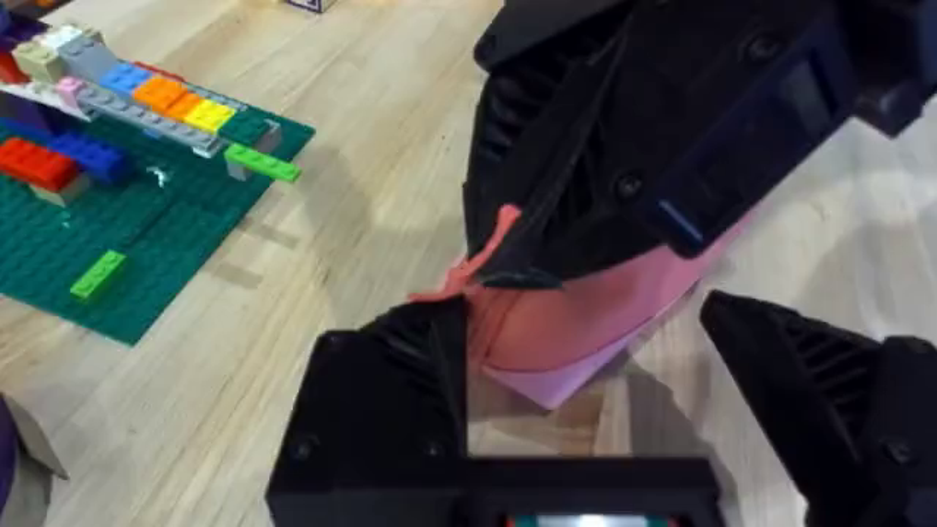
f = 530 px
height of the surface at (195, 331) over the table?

approximately 0 mm

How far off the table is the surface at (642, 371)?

approximately 0 mm

